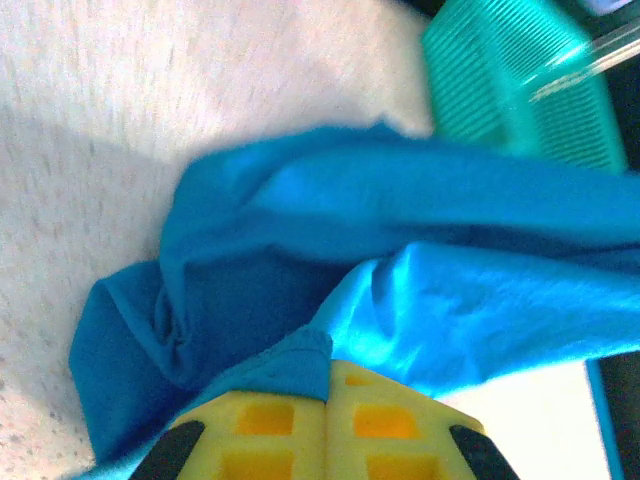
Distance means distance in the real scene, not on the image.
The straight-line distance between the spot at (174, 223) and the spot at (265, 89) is 15.9cm.
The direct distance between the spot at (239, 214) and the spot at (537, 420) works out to 47.3cm.
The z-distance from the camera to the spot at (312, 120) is 37.1cm.
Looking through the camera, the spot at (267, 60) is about 35.4cm away.
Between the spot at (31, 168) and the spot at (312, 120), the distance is 22.9cm.
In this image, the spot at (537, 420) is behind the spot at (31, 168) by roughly 26.6cm.
